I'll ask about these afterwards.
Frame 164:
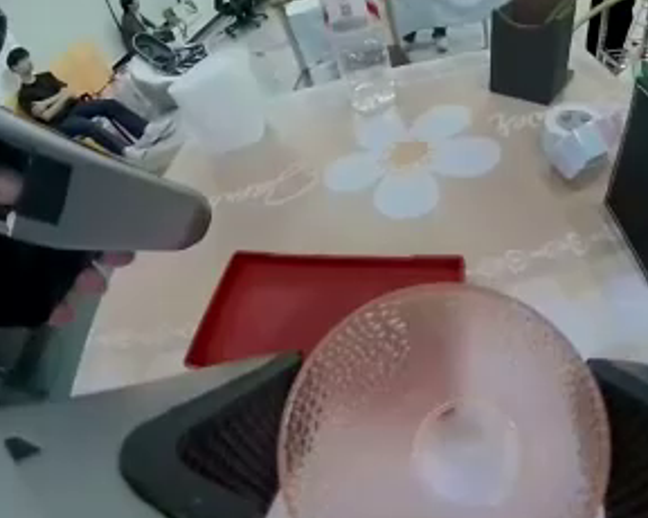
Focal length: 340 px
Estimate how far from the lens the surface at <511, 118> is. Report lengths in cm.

29.4 centimetres

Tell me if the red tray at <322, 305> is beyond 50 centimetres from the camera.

nope

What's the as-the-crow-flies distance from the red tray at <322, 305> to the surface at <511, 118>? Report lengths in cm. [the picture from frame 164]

26.4 centimetres

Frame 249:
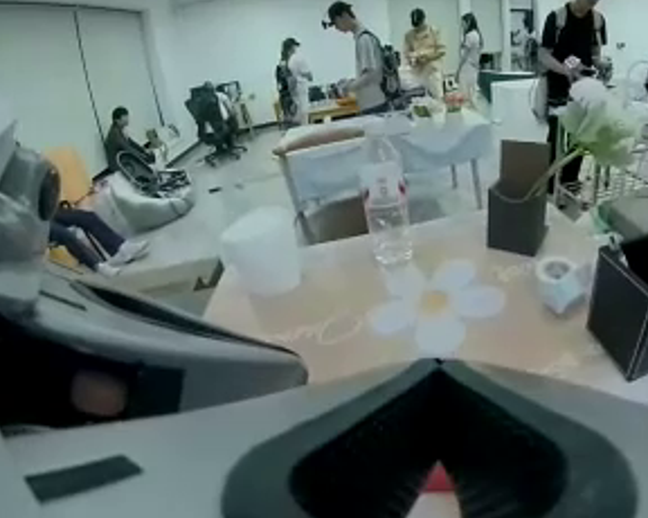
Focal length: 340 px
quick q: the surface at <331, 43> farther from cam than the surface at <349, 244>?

yep

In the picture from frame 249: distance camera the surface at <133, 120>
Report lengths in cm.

443.1 centimetres

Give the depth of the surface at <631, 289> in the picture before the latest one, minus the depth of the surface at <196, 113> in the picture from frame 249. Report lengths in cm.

-404.8 centimetres

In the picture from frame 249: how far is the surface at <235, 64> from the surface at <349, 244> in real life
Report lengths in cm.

528.7 centimetres

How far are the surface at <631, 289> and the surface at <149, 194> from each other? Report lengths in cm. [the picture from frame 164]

26.5 centimetres

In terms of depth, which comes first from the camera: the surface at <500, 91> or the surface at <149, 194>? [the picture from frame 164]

the surface at <149, 194>

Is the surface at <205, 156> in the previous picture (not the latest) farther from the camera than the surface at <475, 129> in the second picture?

nope

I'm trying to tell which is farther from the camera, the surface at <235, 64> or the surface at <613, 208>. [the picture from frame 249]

the surface at <235, 64>

